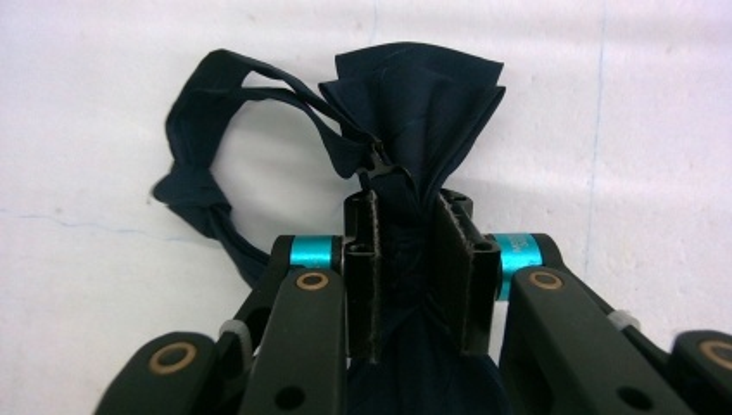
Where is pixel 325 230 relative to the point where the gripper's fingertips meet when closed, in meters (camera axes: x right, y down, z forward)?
(-0.022, 0.001, 0.011)

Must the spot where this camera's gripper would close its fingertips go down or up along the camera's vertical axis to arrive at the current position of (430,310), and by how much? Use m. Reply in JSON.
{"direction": "down", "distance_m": 0.018}

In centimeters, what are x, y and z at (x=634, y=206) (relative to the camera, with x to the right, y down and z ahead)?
(8.1, 0.0, 11.3)

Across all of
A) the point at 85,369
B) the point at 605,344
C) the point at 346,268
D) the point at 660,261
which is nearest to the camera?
the point at 605,344

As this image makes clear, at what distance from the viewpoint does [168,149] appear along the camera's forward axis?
13.8 cm

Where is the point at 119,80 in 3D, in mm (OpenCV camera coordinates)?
(-95, -49, 144)

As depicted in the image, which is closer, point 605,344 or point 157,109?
point 605,344

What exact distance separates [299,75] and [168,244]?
77 millimetres

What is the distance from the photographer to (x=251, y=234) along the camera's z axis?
4.98 inches

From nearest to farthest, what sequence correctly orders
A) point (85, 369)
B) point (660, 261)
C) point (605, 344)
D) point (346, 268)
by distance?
point (605, 344) → point (346, 268) → point (660, 261) → point (85, 369)

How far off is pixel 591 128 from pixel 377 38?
0.076m

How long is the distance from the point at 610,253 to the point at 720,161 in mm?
41

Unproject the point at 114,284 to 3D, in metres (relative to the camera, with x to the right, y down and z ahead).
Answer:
(-0.092, 0.029, 0.137)

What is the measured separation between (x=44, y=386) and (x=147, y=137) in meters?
0.100

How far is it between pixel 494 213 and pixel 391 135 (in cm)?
5.0

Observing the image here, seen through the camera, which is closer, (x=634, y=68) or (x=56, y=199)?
(x=634, y=68)

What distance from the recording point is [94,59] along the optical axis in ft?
0.480

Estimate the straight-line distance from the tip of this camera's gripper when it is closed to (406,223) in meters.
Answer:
0.021

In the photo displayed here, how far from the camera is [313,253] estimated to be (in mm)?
83

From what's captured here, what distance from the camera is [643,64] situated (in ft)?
0.379

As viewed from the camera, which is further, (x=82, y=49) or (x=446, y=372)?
(x=82, y=49)

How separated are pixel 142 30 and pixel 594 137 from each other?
167 mm

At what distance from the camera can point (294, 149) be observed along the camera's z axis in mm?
131

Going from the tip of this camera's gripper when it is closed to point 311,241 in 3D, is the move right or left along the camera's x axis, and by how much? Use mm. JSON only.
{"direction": "left", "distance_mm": 21}

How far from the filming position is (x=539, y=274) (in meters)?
0.072

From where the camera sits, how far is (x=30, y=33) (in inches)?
5.98

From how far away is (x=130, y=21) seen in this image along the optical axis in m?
0.145
